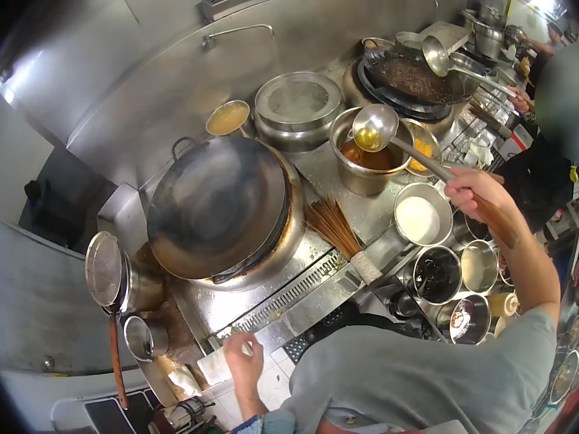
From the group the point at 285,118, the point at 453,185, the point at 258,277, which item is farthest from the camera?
the point at 285,118

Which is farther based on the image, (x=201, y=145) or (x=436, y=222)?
(x=201, y=145)

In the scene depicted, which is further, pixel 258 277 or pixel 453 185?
pixel 258 277

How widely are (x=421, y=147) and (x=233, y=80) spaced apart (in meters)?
0.79

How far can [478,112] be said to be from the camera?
656 millimetres

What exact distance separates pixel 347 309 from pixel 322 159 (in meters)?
0.89

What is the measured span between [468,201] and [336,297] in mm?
440

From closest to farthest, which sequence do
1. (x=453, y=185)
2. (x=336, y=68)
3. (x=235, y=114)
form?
(x=453, y=185) < (x=235, y=114) < (x=336, y=68)

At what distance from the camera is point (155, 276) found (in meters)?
0.66

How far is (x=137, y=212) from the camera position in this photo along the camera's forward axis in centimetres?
83.4

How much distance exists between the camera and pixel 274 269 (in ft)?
2.20

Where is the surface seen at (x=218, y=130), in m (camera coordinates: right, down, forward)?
(-0.291, -0.353, 0.823)

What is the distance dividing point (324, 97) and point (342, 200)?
0.39 metres

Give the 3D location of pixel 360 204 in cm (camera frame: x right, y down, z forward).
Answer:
(22.4, -4.1, 68.0)

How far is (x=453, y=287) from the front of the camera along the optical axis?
48.3 cm

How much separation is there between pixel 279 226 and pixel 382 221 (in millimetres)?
317

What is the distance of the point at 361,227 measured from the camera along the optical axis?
65.0cm

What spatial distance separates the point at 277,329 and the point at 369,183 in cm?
50.6

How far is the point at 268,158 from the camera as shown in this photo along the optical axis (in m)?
0.62

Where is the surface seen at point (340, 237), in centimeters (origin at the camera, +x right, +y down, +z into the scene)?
(14.3, 5.6, 61.1)

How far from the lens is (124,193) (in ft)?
2.82

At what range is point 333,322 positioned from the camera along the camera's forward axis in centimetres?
120.3
